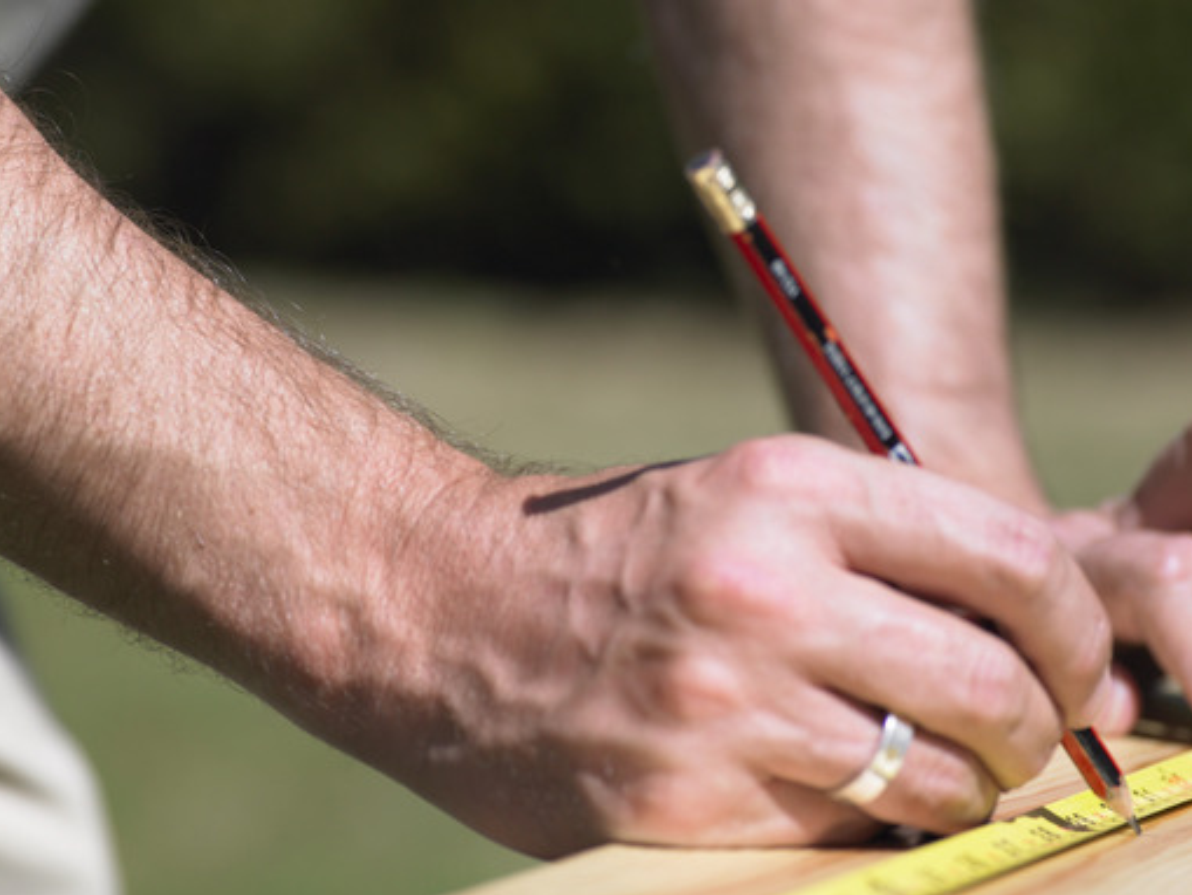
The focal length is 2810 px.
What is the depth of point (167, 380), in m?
0.542
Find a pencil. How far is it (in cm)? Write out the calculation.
Position in the image: (855, 399)
Edge pixels: (701, 155), (1136, 830)
Apparent size = sqrt((1136 - 701)^2 + (830 - 155)^2) = 803 px
Real size ≈ 16.0 cm
Distance = focal length * real size / apparent size = 2810 * 16.0 / 803 = 56.0 cm
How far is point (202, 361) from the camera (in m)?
0.550
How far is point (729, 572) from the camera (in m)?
0.527
